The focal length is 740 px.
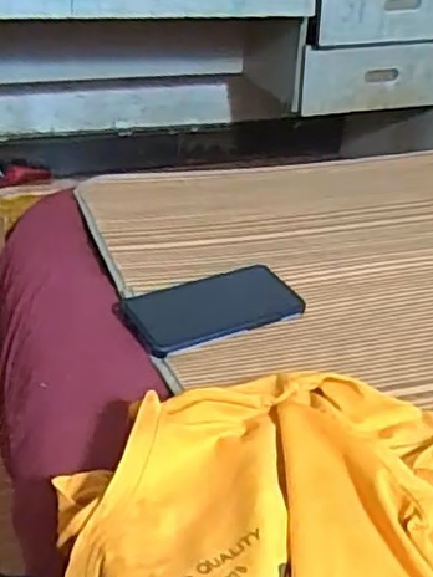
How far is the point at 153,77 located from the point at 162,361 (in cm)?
150.1

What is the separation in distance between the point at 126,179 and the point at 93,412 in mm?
410

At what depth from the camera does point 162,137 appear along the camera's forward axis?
2.219m

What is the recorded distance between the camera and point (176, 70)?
1.947m

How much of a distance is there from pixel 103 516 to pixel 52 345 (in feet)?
0.840

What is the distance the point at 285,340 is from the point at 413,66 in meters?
1.133

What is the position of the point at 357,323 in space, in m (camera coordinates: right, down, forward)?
(0.129, 0.032, 0.682)

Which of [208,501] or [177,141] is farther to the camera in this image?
[177,141]

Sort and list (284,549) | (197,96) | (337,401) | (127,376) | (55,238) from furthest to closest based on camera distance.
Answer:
(197,96) → (55,238) → (127,376) → (337,401) → (284,549)

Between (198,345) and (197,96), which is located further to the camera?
(197,96)

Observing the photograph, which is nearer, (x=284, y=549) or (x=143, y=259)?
(x=284, y=549)

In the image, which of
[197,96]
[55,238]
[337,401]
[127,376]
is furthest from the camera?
[197,96]

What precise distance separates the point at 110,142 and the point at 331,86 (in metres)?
0.756

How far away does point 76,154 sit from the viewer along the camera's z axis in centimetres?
211.9

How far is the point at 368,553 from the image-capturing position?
41.3cm

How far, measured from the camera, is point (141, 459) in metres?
0.462

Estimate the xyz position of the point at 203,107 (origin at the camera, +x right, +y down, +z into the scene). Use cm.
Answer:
(-3.8, -52.5, 210.0)

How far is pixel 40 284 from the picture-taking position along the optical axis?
74.3cm

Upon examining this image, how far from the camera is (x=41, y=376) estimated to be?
63.4 centimetres

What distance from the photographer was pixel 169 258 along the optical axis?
76.5 cm

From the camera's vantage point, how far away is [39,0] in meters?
1.369

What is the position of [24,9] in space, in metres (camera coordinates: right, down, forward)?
(-0.372, -0.540, 1.378)

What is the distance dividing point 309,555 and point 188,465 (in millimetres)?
93
